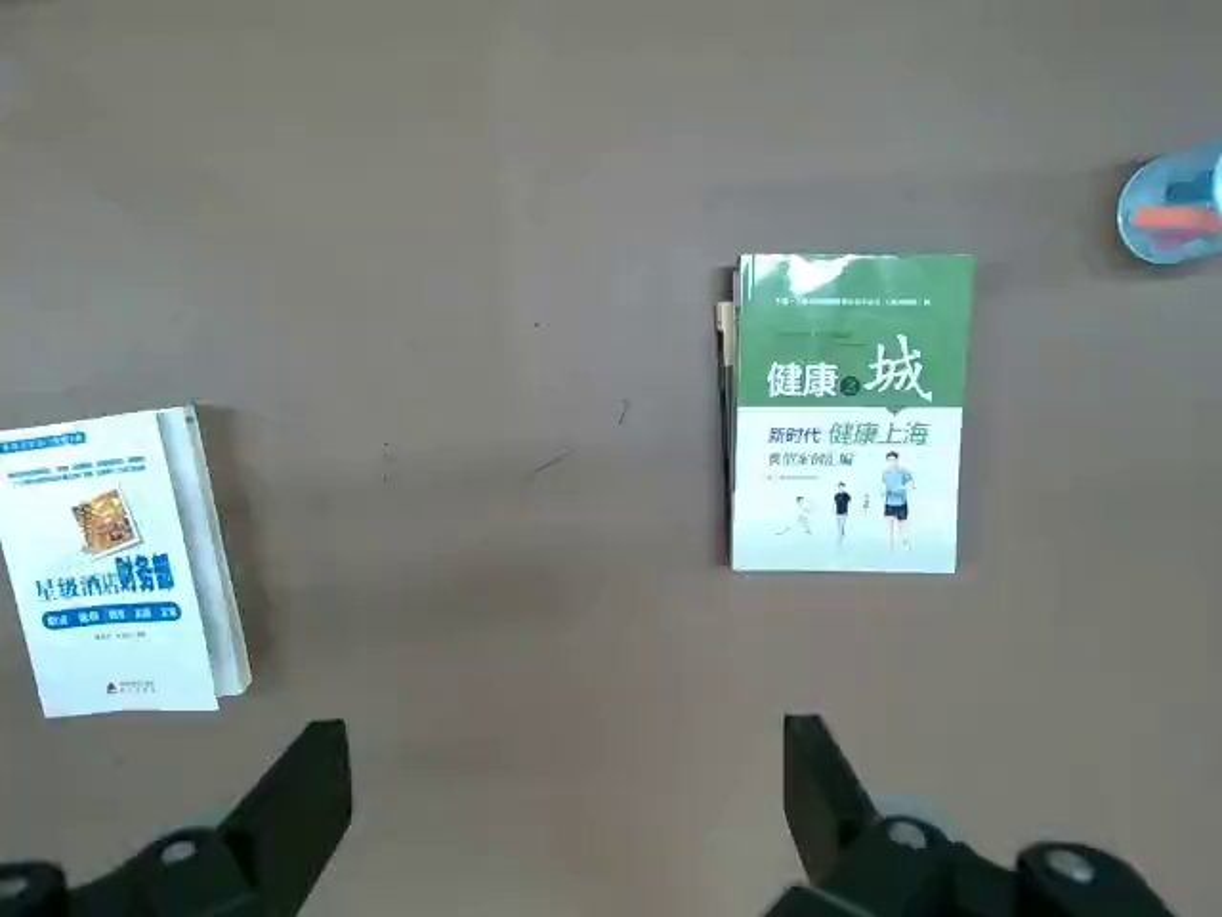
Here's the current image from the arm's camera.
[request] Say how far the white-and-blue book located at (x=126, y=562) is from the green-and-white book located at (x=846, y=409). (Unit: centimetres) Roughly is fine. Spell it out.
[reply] fifty-seven centimetres
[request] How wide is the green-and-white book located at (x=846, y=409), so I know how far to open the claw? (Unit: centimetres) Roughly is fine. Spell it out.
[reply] eighteen centimetres
